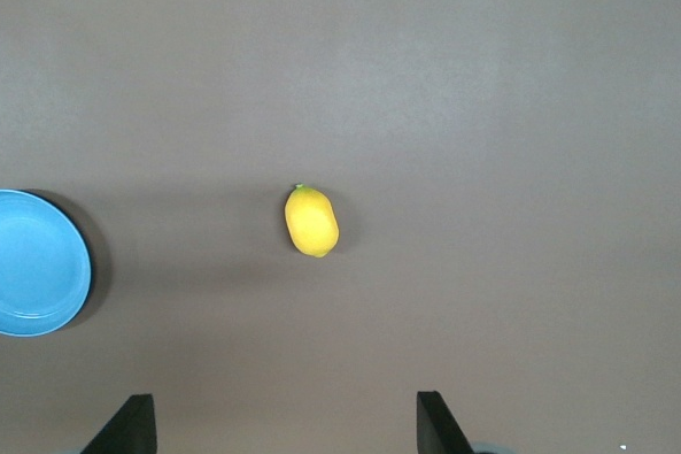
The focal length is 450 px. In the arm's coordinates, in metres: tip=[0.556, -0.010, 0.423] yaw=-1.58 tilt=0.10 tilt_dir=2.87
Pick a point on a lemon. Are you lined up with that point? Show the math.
Lemon: at (309, 212)
Where the gripper would land: (311, 221)
Error right in the picture ≈ -0.002 m
Error up in the picture ≈ 0.011 m
Picture right, in the arm's axes = (cos(yaw), sin(yaw)) = (cos(-1.58), sin(-1.58)) = (-0.009, -1.000)
Picture up, in the arm's axes = (-sin(yaw), cos(yaw)) = (1.000, -0.009)
Move = error right * picture right + error up * picture up = -0.002 * (-0.009, -1.000) + 0.011 * (1.000, -0.009) = (0.011, 0.002) m
Goal = tip + move = (0.556, -0.010) + (0.011, 0.002) = (0.567, -0.008) m
Length of the move = sqrt(0.011^2 + 0.002^2) = 0.011 m
Lined up (within 0.02 m)? 0.011 < 0.02, so yes
